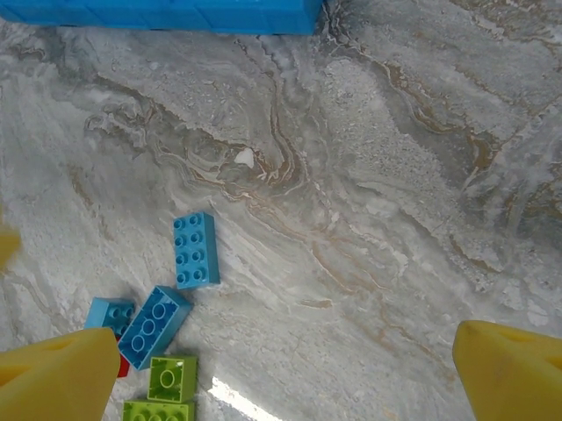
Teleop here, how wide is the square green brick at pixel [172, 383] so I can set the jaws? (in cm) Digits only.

3.7

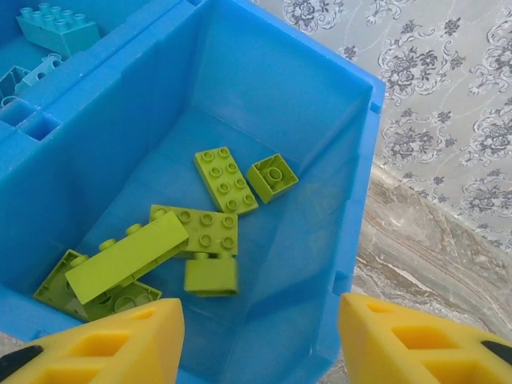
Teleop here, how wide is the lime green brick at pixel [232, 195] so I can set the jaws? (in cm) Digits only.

3.3

